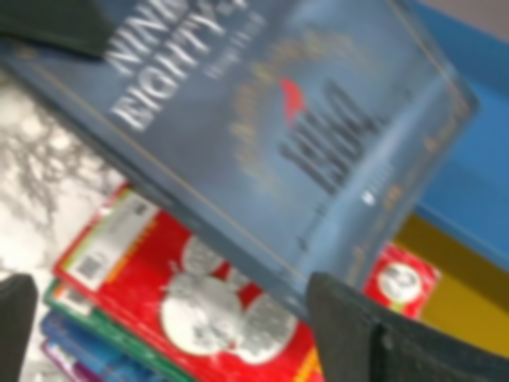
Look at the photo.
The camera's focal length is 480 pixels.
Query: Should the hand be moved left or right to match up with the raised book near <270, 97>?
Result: Right, that's it.
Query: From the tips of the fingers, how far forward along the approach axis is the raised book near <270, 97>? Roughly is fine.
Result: Around 10 centimetres to go.
